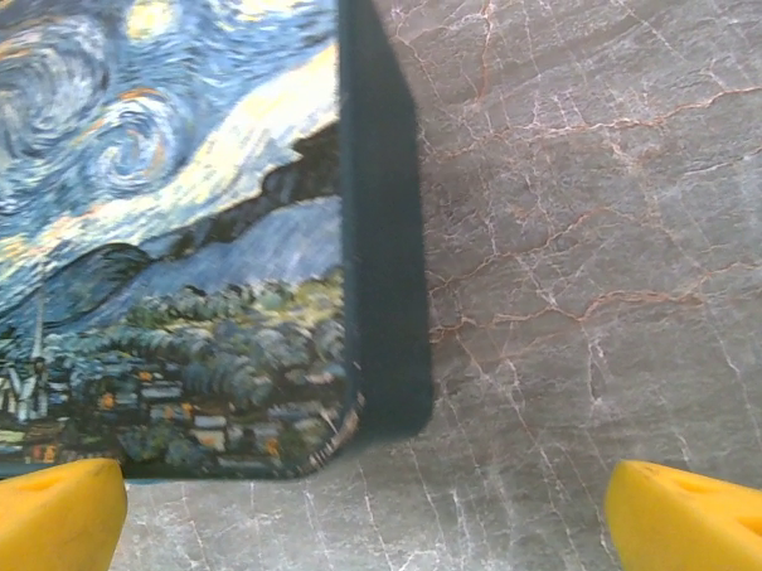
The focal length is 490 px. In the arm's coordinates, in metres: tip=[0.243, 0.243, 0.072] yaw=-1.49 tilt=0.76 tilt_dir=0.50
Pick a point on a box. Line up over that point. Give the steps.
Box: at (192, 289)
Where the gripper would land: (436, 458)
Offset right in the picture ≈ -0.029 m
Offset up in the picture ≈ 0.036 m
Picture right, in the arm's axes = (cos(yaw), sin(yaw)) = (cos(-1.49), sin(-1.49)) = (0.081, -0.997)
Picture up, in the arm's axes = (-sin(yaw), cos(yaw)) = (0.997, 0.081)
Move = offset right * picture right + offset up * picture up = -0.029 * (0.081, -0.997) + 0.036 * (0.997, 0.081) = (0.034, 0.032) m
New position = tip + move = (0.243, 0.243) + (0.034, 0.032) = (0.277, 0.275) m
Distance to move = sqrt(0.034^2 + 0.032^2) = 0.047 m
Lined up already (within 0.02 m)? 0.047 >= 0.02, so no
